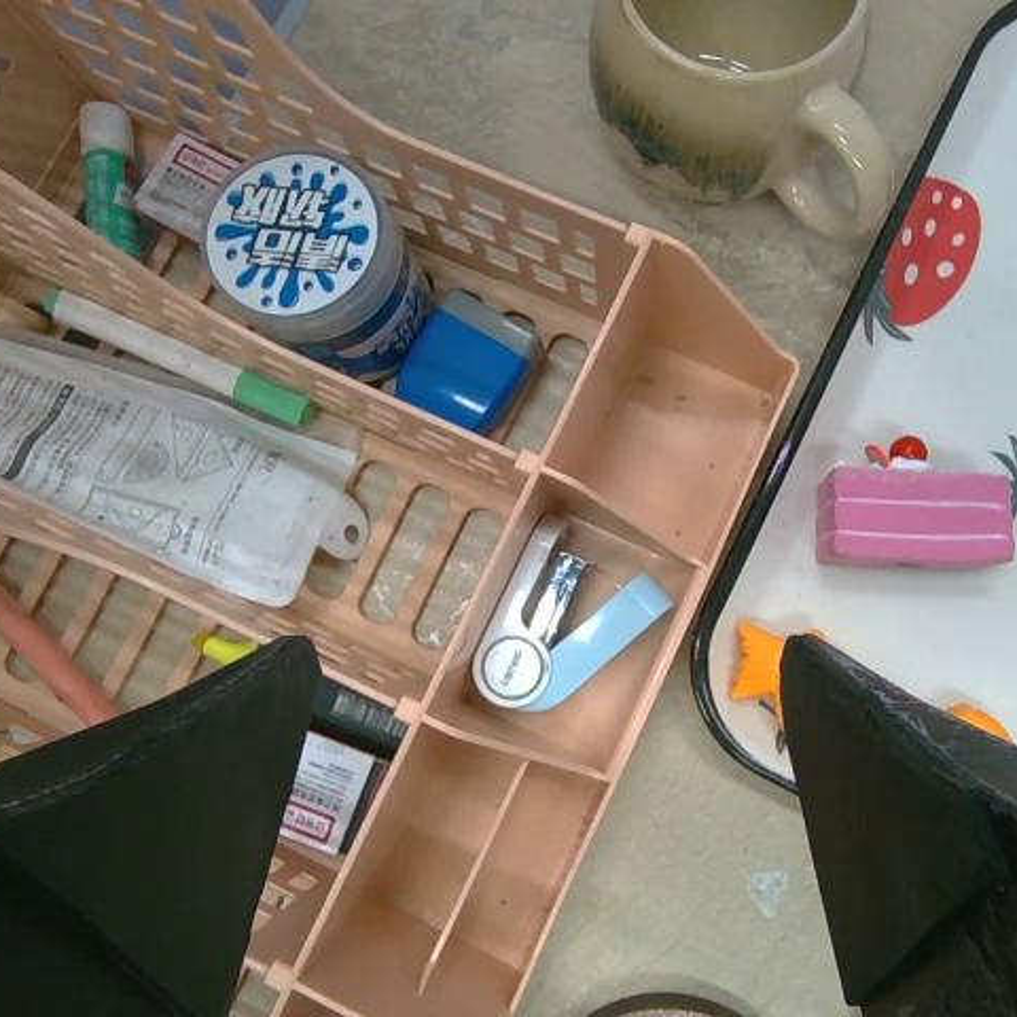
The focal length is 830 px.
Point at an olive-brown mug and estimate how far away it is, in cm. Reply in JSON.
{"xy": [719, 85], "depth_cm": 26.8}
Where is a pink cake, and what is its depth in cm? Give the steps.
Location: (916, 513)
Edge pixels: (914, 564), (917, 469)
Apparent span = sqrt((917 - 914)^2 + (564 - 469)^2) = 95 px
True span: about 3.5 cm
Distance from the camera = focal length * true span / apparent span = 830 * 3.5 / 95 = 30.6 cm
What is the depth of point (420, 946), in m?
0.278
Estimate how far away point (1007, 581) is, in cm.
32.2
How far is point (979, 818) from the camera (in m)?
0.074
